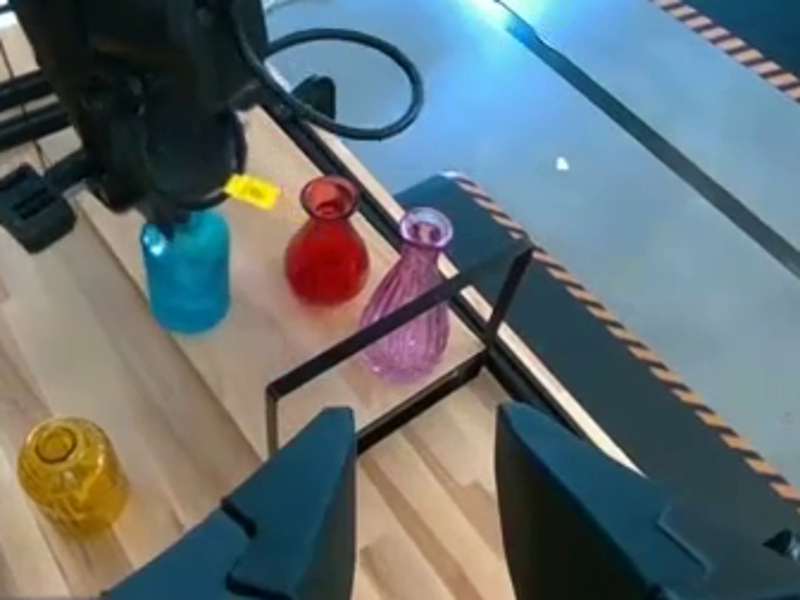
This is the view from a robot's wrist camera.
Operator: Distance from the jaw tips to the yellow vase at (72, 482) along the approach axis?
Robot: Roughly 323 mm.
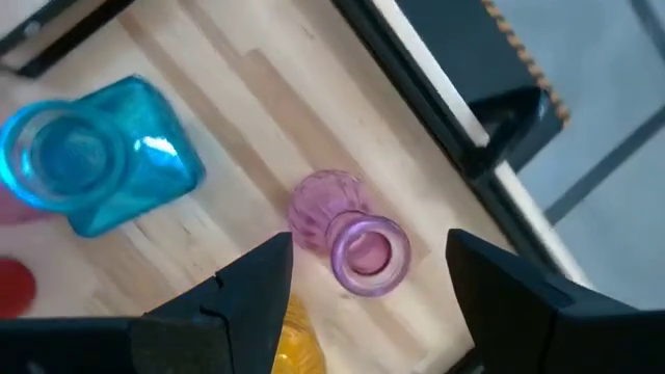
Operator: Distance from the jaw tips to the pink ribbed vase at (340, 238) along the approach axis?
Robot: Roughly 31 mm.
